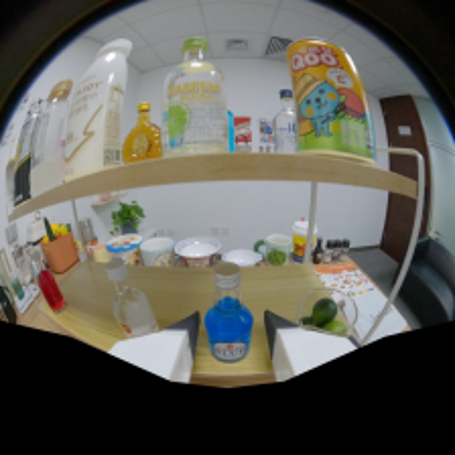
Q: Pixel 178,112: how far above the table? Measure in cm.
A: 19.4
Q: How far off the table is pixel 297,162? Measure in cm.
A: 16.6
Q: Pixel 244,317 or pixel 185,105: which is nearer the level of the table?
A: pixel 244,317
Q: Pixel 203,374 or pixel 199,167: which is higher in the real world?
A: pixel 199,167
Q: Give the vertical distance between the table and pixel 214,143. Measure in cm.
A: 17.7
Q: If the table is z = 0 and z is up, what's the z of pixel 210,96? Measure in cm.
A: 20.3
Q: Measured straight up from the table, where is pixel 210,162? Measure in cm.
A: 16.6
